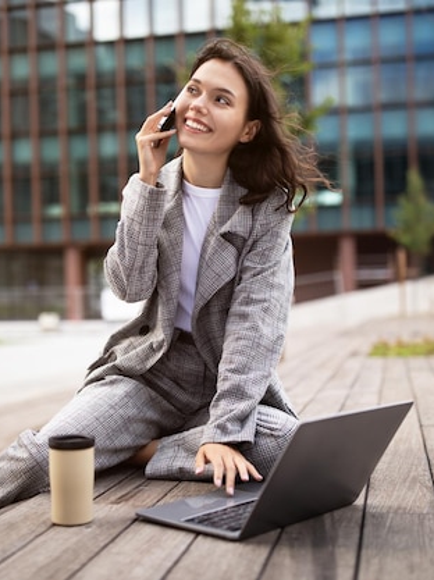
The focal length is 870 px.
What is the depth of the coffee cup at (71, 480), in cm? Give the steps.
Endpoints: (71, 434), (71, 526)
True size ≈ 22.4 cm
Apparent size = 526 - 434 = 92 px
Distance = focal length · true size / apparent size = 870 · 22.4 / 92 = 211.8 cm
